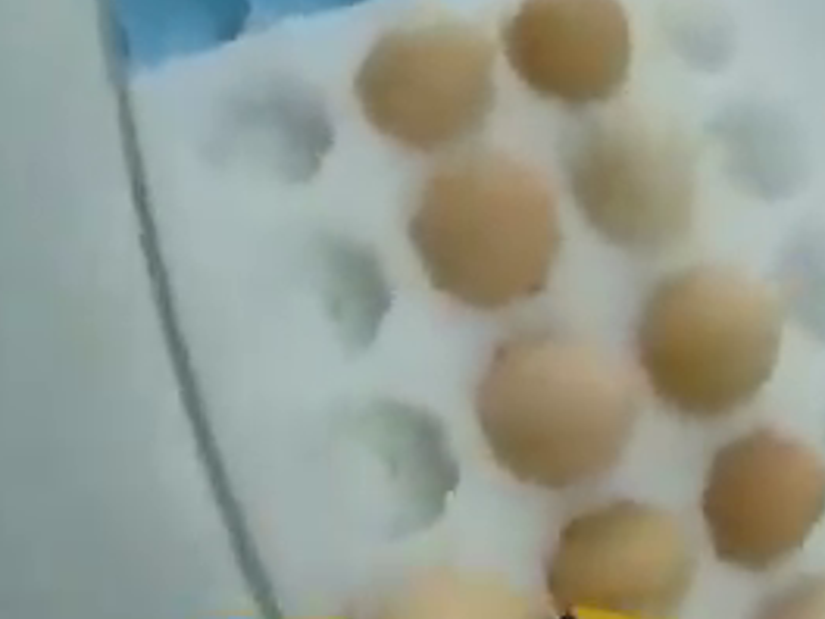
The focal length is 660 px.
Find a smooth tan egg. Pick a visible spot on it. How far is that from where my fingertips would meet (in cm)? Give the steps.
Where the fingertips would meet: at (515, 579), depth ≈ 12.8 cm
Smooth tan egg: at (560, 401), depth ≈ 16.9 cm
Forward = object depth − fingertip depth = 16.9 − 12.8 = 4.1 cm
Right of the fingertips ≈ 1.5 cm
Down from the fingertips ≈ -3.2 cm
Total distance = √(forward² + right² + down²) = √(4.1² + 1.5² + (-3.2)²) = 5.4 cm
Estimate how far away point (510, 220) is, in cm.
17.6
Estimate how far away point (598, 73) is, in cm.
19.1
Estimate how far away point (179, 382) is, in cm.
19.8
